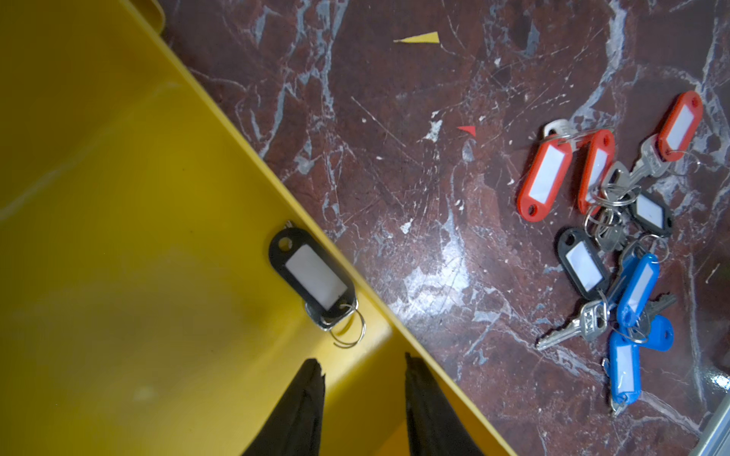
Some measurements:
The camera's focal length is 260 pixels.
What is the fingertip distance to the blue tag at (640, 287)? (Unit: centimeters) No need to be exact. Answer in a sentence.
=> The blue tag at (640, 287) is located 19 cm from the end effector's fingertips.
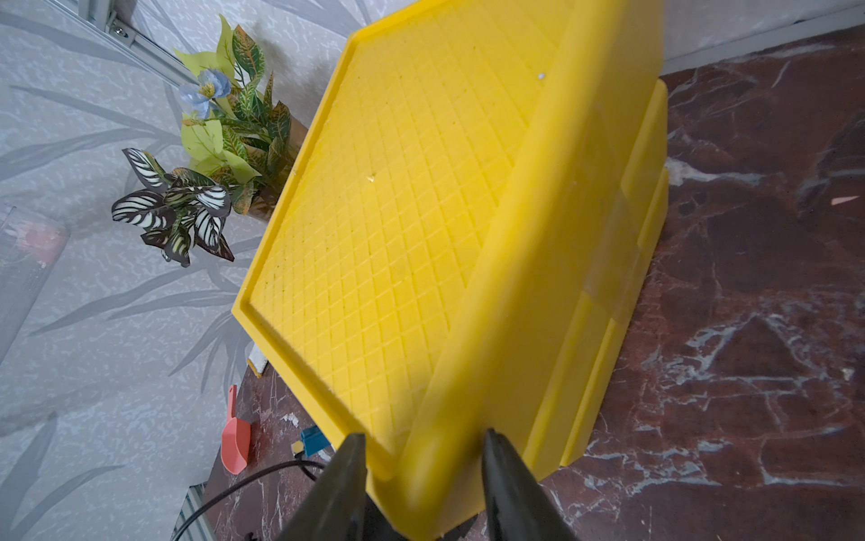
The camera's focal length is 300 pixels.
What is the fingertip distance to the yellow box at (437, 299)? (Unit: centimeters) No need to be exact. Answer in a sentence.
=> The yellow box at (437, 299) is located 4 cm from the end effector's fingertips.
